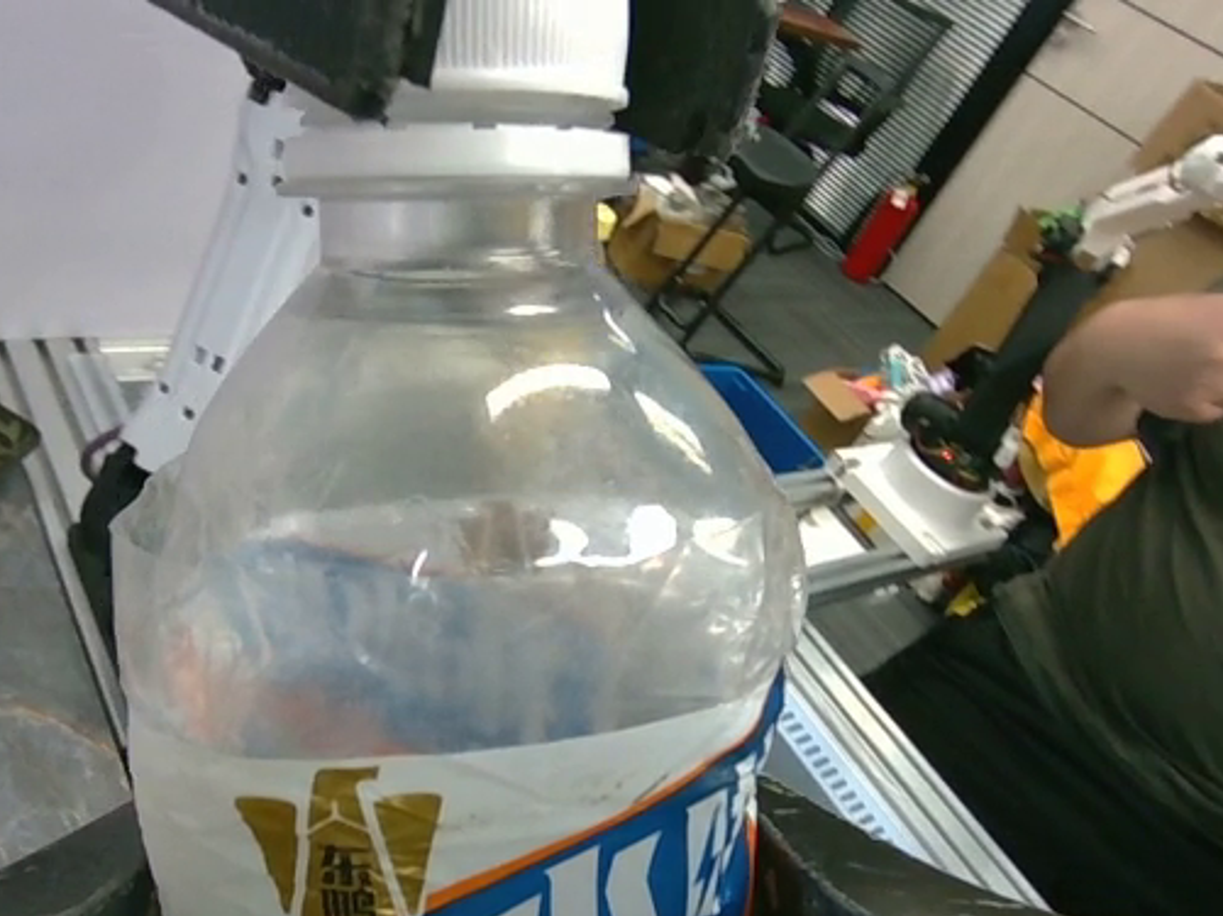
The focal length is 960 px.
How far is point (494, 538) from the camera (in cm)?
7.3
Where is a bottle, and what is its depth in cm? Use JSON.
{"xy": [457, 580], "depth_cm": 7.2}
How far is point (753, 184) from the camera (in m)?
2.468
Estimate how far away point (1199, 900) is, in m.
0.857
